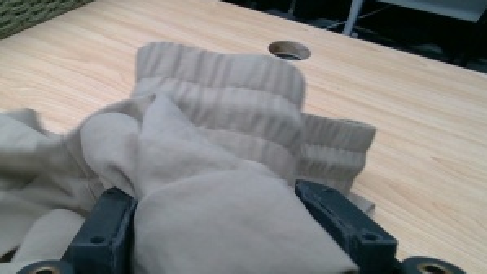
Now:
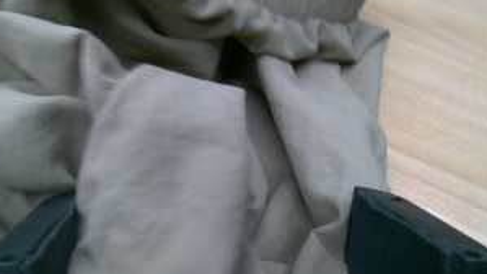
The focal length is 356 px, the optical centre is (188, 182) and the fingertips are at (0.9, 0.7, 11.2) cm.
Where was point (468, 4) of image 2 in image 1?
[411, 171]
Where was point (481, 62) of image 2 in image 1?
[424, 224]
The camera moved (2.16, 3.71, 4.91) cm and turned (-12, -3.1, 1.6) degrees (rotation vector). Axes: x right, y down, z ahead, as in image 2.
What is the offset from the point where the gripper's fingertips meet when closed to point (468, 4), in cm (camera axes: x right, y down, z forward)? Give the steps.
In image 1: (411, 171)
Lens distortion: small
Corrected for the turn = (411, 171) rotated by (12, 3.1, -1.6) degrees = (445, 86)
Disparity in y = 86 - 4 = 82 px
Pixels from centre = 86 - 182 = -96 px
Depth = (focal length · move down - pixels from centre · move ahead) / disparity = (356 · 3.71 - (-96) · 4.91) / 82 = (1320.76 - (-471.36)) / 82 = 1792.12 / 82 = 21.9 cm
Right of the camera ≈ 17.5 cm
Down from the camera ≈ -11.1 cm
From the fingertips = (right, down, depth) - fingertips = (17.5, -11.1, 21.9) - (0.9, 0.7, 11.2) = (16.6, -11.8, 10.7) cm
Between the fingers? no
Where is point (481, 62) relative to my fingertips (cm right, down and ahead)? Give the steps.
In image 1: (424, 224)
Lens distortion: small
Corrected for the turn = (424, 224) rotated by (12, 3.1, -1.6) degrees = (453, 142)
Disparity in y = 142 - 62 = 80 px
Pixels from centre = 142 - 182 = -40 px
Depth = (focal length · move down - pixels from centre · move ahead) / disparity = (356 · 3.71 - (-40) · 4.91) / 80 = (1320.76 - (-196.4)) / 80 = 1517.16 / 80 = 19.0 cm
Right of the camera ≈ 15.8 cm
Down from the camera ≈ -6.5 cm
From the fingertips = (right, down, depth) - fingertips = (15.8, -6.5, 19.0) - (0.9, 0.7, 11.2) = (14.9, -7.2, 7.8) cm
Between the fingers? no
